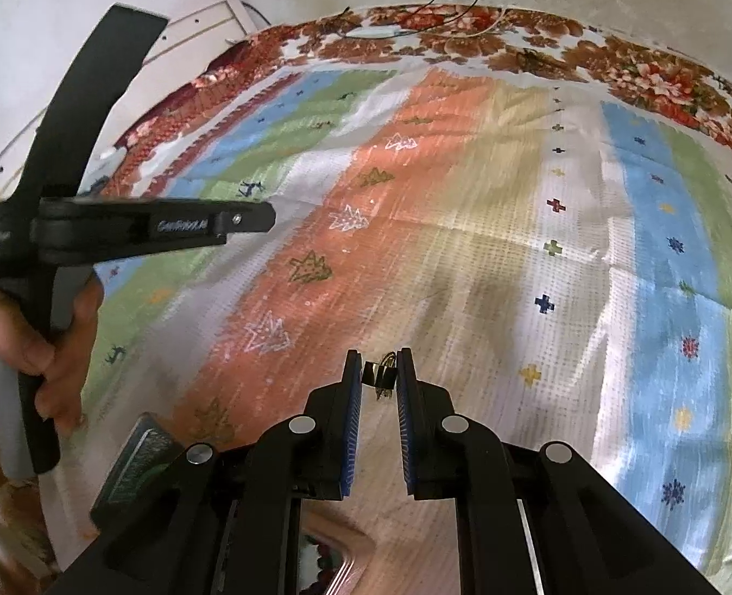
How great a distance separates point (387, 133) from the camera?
394 millimetres

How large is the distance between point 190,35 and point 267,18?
306 millimetres

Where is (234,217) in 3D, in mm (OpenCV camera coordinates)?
(-69, -41, 162)

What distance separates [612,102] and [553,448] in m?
0.626

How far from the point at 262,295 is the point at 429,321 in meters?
0.141

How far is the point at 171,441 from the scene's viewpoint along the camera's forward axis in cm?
14.7

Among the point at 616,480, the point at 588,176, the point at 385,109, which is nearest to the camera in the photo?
the point at 616,480

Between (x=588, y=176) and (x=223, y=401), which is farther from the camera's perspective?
(x=588, y=176)

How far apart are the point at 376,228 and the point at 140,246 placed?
0.748ft

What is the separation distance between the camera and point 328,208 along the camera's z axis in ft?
1.080

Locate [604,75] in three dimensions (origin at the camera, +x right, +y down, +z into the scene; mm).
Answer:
(487, -454, 439)

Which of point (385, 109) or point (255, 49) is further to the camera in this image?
point (255, 49)

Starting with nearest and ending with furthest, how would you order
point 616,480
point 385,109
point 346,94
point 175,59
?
point 616,480 → point 385,109 → point 346,94 → point 175,59

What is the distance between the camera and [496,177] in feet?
1.022

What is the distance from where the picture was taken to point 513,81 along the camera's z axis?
0.450m

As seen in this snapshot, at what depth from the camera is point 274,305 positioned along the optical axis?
0.269 metres

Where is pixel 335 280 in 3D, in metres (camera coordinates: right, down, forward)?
(-0.025, -0.014, 0.274)

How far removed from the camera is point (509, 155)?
0.332 meters

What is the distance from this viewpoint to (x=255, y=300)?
0.274 m

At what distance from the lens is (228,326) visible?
26.2 cm

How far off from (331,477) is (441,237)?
0.245 metres

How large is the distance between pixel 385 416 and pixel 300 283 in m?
0.133

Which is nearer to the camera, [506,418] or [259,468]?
[259,468]
